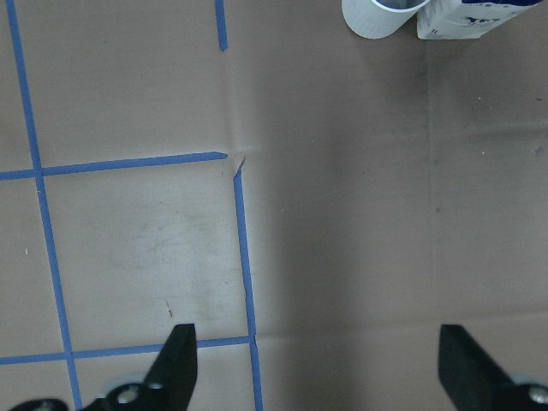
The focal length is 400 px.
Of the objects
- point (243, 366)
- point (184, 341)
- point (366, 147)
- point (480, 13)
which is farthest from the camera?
point (243, 366)

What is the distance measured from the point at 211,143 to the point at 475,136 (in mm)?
316

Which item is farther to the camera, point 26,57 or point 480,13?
point 26,57

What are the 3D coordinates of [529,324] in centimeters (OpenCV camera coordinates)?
(32.3, 15.5, 51.8)

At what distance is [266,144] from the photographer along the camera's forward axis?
47.7cm

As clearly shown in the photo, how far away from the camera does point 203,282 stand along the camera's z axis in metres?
0.499

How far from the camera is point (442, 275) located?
0.505 metres

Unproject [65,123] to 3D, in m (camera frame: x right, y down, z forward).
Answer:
(-0.253, -0.096, 0.469)

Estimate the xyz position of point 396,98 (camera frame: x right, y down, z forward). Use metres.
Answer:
(0.135, -0.126, 0.472)

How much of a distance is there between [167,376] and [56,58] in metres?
0.471

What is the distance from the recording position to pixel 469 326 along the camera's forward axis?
51.6 cm

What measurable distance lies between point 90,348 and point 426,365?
43.5 cm

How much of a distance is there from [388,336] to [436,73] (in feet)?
1.086

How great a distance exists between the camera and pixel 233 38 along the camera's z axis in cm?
45.8

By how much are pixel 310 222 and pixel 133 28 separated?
0.997 ft

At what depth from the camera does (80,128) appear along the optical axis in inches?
18.50

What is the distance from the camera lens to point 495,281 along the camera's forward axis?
0.508m

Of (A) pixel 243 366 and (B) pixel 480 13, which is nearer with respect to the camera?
(B) pixel 480 13

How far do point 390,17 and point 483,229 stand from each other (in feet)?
0.914

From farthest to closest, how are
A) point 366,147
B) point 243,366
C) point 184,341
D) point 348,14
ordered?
point 243,366 → point 366,147 → point 348,14 → point 184,341

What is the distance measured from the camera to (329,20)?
0.458m

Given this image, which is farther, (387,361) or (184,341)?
(387,361)

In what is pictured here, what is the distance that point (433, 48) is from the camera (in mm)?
465
